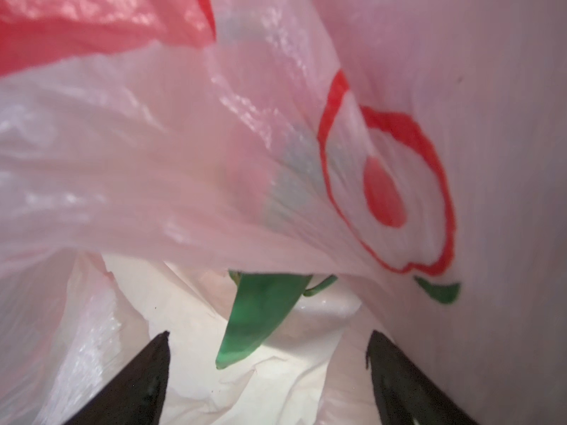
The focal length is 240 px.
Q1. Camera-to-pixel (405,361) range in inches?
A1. 3.1

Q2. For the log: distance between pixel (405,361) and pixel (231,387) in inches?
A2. 5.8

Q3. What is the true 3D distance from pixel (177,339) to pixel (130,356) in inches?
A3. 1.7

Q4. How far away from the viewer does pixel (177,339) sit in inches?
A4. 7.6

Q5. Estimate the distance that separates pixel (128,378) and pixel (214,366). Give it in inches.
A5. 5.3

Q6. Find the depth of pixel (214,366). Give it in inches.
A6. 7.2

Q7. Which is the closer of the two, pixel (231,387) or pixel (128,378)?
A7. pixel (128,378)

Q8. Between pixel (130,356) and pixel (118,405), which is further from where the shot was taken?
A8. pixel (130,356)

